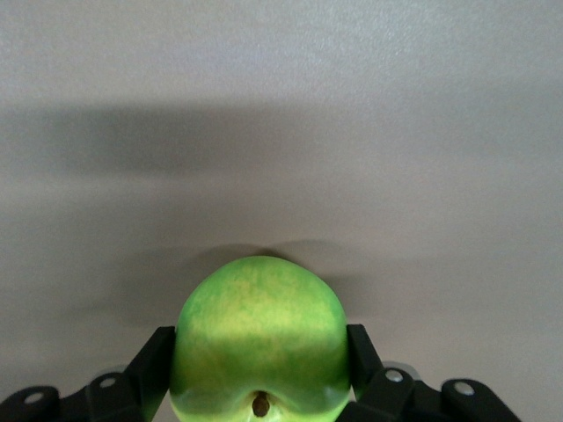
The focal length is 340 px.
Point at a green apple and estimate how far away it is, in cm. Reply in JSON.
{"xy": [260, 351], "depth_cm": 12.2}
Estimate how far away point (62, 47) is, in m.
0.14
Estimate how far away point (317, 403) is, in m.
0.13
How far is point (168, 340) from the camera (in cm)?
14.1
